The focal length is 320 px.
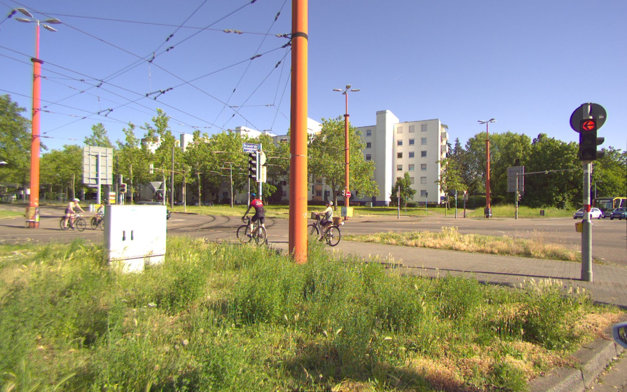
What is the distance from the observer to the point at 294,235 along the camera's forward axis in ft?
24.8

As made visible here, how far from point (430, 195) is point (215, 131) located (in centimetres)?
4651

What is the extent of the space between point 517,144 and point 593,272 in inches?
3151

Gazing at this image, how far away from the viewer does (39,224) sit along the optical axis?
20.8m

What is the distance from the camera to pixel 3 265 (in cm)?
681

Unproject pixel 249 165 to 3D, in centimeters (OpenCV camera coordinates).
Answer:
(-261, -125, 1270)

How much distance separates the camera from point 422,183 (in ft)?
232

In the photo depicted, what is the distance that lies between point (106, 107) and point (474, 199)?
65.4 meters

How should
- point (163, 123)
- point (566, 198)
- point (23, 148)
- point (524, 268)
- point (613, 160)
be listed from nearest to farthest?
point (524, 268)
point (163, 123)
point (23, 148)
point (566, 198)
point (613, 160)

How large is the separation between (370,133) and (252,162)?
66930 mm

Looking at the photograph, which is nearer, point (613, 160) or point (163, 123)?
point (163, 123)

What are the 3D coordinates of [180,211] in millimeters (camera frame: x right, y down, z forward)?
(-16316, 1549, 38761)

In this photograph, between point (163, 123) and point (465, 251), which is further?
point (163, 123)

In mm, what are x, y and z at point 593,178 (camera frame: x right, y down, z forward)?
(52911, -3592, 61352)

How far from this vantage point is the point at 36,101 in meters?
20.1

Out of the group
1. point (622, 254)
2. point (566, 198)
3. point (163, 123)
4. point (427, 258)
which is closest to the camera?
point (427, 258)

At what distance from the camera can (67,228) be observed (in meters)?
18.4

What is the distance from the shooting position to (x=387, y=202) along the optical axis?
6926 centimetres

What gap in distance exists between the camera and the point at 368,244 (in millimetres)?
11548

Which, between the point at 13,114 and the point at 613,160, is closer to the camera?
the point at 13,114

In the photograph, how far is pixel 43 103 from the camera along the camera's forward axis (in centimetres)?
1897

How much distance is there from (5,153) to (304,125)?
7151 centimetres

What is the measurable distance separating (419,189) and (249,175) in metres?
63.9
